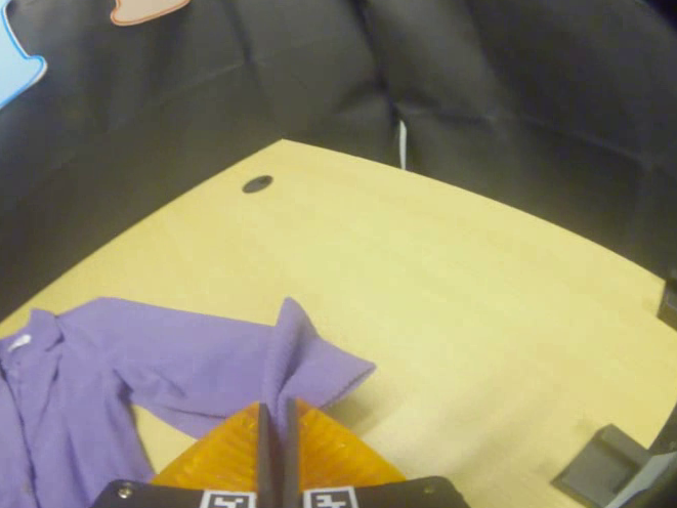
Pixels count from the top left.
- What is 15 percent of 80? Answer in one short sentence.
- Fifteen percent of 80 is 12.
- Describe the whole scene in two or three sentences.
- A purple garment lies on a light yellow, wood-like table, with one sleeve stretched out. A gripper with orange fingers and black-and-white square markers reaches in from the bottom of the view. Dark, wrinkled sheeting surrounds the far edges of the table.
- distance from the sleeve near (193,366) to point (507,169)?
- 62.4cm
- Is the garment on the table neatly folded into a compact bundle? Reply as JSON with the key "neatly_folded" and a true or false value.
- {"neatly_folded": false}
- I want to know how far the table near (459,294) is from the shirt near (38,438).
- 43.5cm
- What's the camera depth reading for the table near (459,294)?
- 26.5cm
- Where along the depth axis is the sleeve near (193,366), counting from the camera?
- 23.8cm
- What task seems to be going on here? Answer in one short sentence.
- The gripper seems to be handling a garment's sleeve, probably to fold it.
